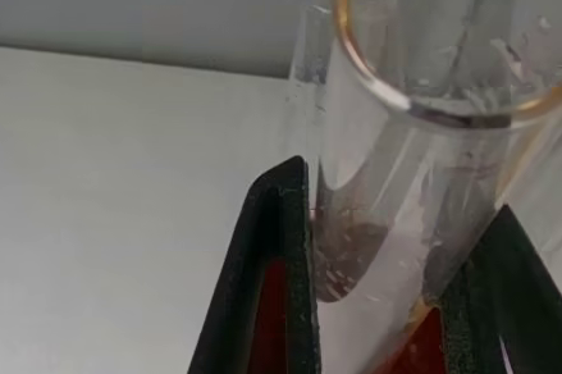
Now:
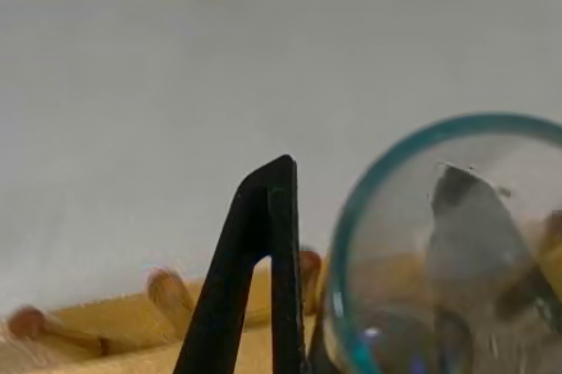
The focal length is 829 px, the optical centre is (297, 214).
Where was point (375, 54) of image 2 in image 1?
out of view
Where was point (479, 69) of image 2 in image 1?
out of view
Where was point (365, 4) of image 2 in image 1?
out of view
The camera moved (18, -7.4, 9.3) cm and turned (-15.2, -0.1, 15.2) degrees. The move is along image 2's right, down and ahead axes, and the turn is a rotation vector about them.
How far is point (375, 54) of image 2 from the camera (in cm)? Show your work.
Match in image 1: out of view, so can't triangulate
Depth ≈ 27.3 cm
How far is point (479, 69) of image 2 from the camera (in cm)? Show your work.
Match in image 1: out of view, so can't triangulate
Depth ≈ 27.1 cm
